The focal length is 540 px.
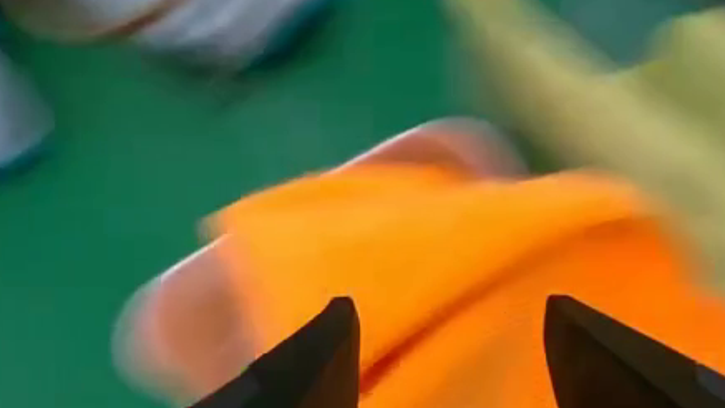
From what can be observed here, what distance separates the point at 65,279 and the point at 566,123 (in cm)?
24.8

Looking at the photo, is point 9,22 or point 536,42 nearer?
point 536,42

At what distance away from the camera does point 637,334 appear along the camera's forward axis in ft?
0.27

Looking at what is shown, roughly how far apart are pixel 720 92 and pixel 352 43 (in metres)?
0.18

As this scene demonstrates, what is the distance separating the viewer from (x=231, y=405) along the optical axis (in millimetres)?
66

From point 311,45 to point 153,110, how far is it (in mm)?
89

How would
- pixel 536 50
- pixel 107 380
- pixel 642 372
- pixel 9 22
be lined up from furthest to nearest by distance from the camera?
pixel 9 22 → pixel 107 380 → pixel 536 50 → pixel 642 372

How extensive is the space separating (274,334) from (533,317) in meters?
0.08

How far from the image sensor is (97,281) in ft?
0.91

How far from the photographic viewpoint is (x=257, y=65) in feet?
0.97

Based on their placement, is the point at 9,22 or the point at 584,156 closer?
the point at 584,156

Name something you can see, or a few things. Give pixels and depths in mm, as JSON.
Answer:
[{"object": "orange towel", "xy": [531, 307], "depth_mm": 159}]

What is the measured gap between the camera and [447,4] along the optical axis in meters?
0.29

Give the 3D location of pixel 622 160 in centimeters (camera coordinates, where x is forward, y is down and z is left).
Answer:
(18.1, -1.5, -9.0)

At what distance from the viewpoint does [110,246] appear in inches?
11.05

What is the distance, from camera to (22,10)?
0.31 m

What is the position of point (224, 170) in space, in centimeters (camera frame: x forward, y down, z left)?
(28.5, -1.7, 7.0)

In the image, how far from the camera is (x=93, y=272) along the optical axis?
0.913 feet
